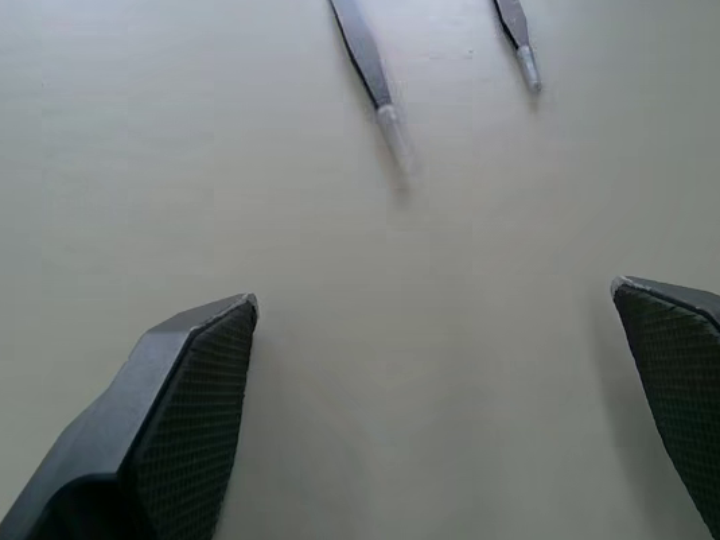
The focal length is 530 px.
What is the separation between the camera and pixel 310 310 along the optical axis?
10.6cm

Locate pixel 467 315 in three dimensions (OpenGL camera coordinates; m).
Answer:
(0.021, -0.009, -0.105)

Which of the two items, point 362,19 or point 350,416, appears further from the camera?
point 362,19

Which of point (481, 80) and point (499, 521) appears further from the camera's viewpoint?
point (481, 80)

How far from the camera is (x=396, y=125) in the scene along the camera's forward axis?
0.435 feet

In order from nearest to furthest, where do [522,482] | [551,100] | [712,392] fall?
[712,392] → [522,482] → [551,100]

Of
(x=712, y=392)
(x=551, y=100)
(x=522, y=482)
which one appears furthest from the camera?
(x=551, y=100)

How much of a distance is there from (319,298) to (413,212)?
29 millimetres

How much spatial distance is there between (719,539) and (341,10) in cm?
15.3

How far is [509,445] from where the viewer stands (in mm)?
92

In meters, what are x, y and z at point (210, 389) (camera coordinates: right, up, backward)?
(-0.021, -0.017, -0.077)

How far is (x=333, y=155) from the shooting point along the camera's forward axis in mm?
127

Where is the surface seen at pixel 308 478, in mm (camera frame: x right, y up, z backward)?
(-9, -35, -91)

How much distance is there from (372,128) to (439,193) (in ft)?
0.085

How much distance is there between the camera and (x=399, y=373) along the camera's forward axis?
99 mm

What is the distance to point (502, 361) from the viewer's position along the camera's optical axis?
10.0 cm

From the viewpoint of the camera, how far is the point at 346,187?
12.2cm

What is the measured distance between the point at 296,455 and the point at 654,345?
0.206 ft

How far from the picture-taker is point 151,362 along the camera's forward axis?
0.224ft

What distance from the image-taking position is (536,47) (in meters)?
0.153

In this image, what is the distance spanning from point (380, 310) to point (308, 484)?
0.113ft

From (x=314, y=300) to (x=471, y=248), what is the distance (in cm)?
3.5

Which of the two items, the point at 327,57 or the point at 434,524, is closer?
the point at 434,524
